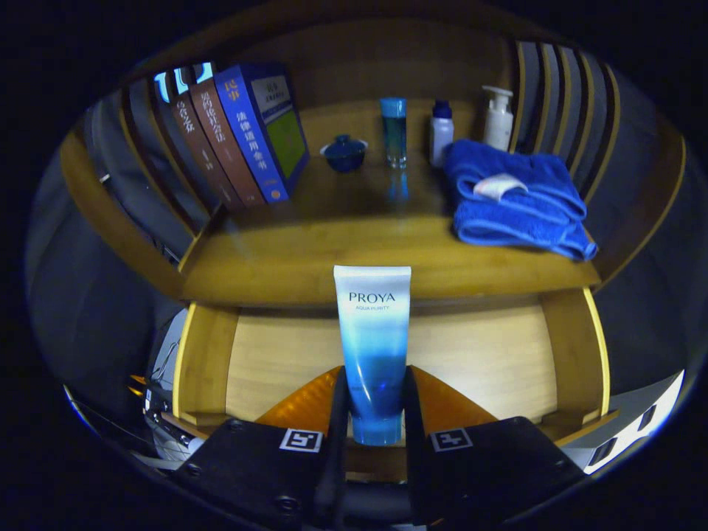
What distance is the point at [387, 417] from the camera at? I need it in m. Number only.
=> 0.116
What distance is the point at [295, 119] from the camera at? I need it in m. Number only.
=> 0.369
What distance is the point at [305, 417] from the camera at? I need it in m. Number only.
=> 0.081
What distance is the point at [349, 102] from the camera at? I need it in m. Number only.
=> 0.356
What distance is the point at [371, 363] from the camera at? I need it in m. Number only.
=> 0.123
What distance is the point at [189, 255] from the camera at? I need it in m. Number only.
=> 0.310
